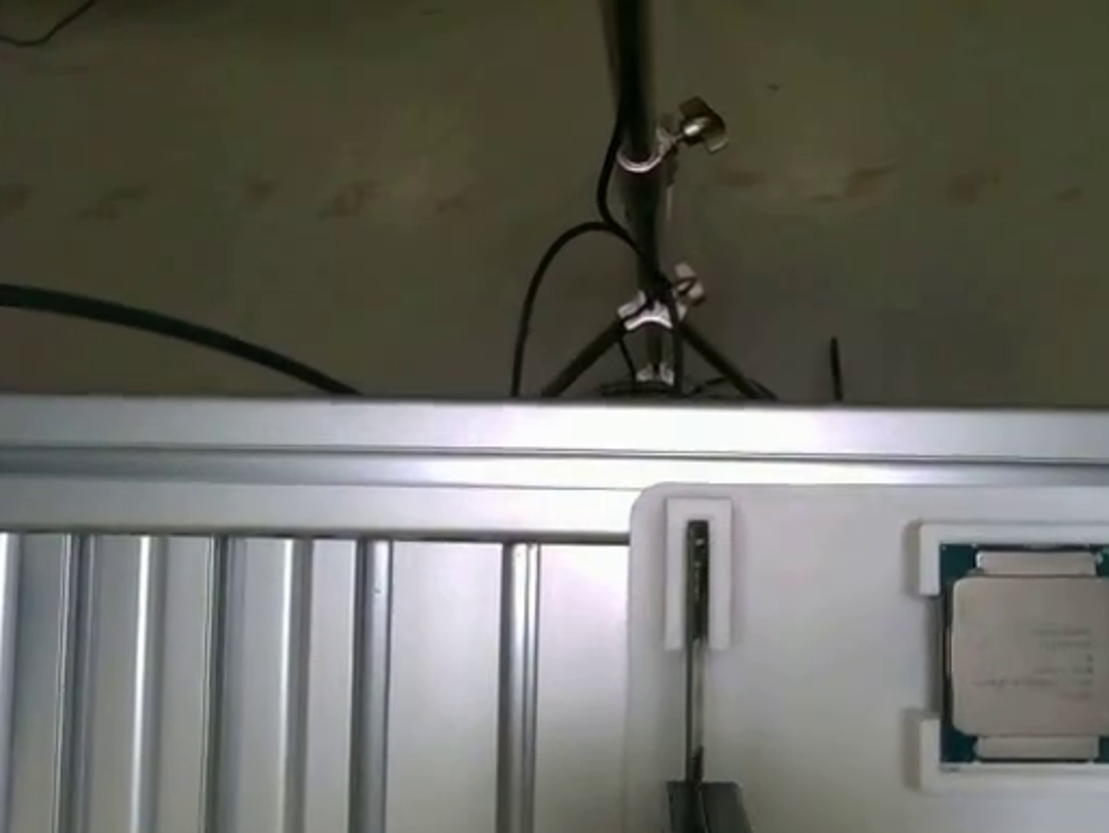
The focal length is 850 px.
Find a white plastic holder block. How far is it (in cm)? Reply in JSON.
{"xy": [982, 777], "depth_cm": 20.3}
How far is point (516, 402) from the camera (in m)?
0.230
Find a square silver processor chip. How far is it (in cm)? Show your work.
Pixel: (1041, 665)
Opposite edges: (1039, 577), (1039, 736)
Size in pixels = 736 − 577 = 159 px
Real size ≈ 3.8 cm
Depth = focal length × real size ÷ size in pixels = 850 × 3.8 ÷ 159 = 20.3 cm
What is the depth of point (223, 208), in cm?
112.3
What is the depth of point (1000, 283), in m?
1.081
